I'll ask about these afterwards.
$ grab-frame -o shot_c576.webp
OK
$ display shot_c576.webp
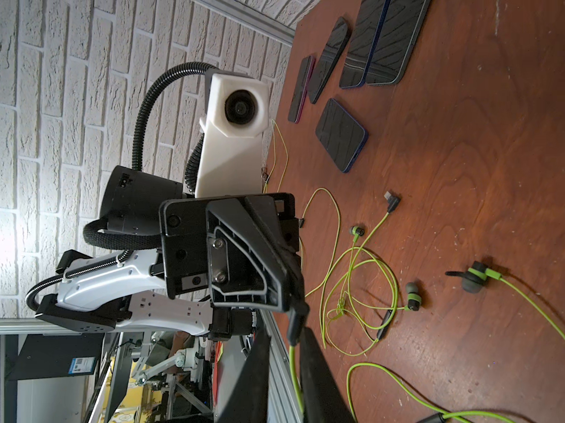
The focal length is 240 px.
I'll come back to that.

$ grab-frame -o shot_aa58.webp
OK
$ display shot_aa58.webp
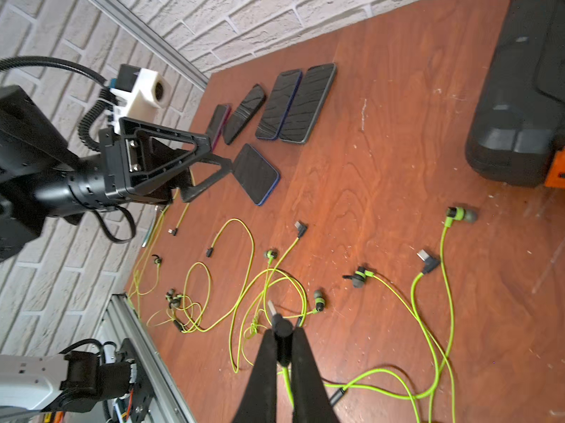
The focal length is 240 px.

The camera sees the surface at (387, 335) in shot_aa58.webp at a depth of 25.3 cm.
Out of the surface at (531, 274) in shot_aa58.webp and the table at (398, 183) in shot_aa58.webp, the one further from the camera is the table at (398, 183) in shot_aa58.webp.
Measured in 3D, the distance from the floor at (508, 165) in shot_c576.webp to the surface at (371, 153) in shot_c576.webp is 16.1 cm.
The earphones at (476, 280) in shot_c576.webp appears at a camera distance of 18.3 cm.
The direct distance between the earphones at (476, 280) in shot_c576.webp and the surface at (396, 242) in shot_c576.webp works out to 9.2 cm.
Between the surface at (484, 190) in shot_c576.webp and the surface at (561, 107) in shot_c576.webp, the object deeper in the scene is the surface at (484, 190) in shot_c576.webp.
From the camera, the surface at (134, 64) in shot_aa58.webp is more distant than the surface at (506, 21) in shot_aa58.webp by 49.4 cm.
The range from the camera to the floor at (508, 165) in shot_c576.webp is 18.2 cm.
